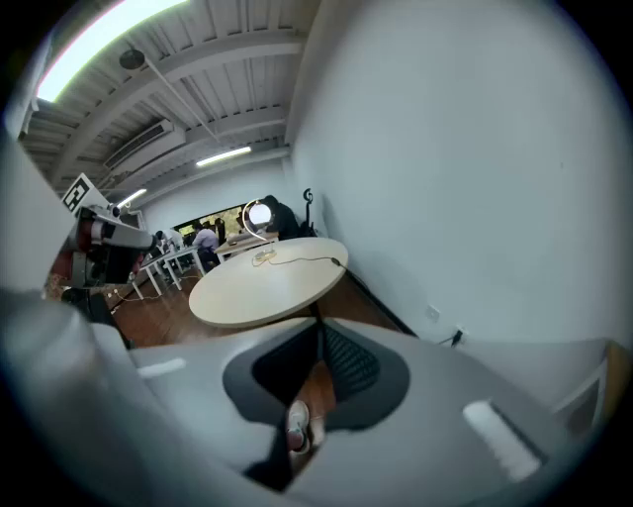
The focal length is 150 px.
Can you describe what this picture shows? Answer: A fisheye view of a room with a pale rounded table, people near desks in the background, a plain white wall and a beamed ceiling.
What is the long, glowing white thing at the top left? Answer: A ceiling light
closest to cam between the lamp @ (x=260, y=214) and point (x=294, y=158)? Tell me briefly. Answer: The lamp @ (x=260, y=214), I think.
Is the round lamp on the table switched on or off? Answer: Switched on
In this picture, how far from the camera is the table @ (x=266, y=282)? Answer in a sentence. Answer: It's roughly 2.2 ft from the lens.
